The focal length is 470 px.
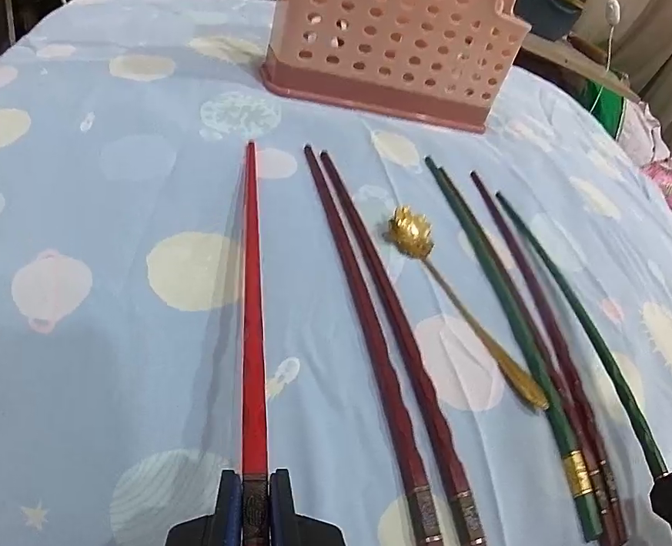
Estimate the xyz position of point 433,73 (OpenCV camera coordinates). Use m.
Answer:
(0.076, -0.148, 0.325)

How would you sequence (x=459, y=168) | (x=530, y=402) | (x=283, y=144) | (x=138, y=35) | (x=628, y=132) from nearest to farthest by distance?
(x=530, y=402) → (x=283, y=144) → (x=459, y=168) → (x=138, y=35) → (x=628, y=132)

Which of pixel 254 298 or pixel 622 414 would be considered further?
pixel 622 414

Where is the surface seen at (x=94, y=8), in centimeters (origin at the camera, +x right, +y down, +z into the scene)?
(-23.7, -30.0, 40.5)

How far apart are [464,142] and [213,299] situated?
0.242 meters

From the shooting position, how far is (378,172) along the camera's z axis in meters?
0.276

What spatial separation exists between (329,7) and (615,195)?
11.74 inches

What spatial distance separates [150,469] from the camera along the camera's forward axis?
0.432 feet

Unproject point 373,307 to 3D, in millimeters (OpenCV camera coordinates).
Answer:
(16, 14, 200)

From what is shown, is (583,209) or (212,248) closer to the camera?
(212,248)

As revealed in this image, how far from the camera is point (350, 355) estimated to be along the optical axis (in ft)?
0.603

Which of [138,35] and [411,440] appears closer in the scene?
[411,440]

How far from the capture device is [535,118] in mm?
457

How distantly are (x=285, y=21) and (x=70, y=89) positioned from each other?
0.492 ft

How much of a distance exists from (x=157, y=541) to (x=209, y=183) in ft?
0.557

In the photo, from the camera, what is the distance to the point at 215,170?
0.786 feet

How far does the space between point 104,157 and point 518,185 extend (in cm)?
26.8

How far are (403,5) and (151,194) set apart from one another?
21.0cm

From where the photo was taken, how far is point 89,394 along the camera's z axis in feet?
0.465

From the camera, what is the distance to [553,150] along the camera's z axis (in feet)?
1.311

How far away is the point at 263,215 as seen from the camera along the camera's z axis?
8.84 inches

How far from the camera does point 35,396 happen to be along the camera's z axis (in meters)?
0.135

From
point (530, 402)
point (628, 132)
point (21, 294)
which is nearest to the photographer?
point (21, 294)
